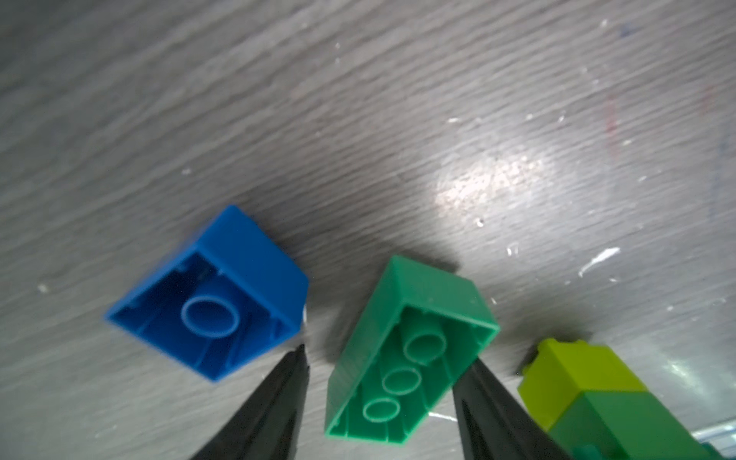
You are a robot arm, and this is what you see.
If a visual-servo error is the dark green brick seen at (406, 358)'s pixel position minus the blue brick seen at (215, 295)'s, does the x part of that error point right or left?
right

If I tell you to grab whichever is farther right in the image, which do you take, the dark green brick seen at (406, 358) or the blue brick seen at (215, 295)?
the dark green brick

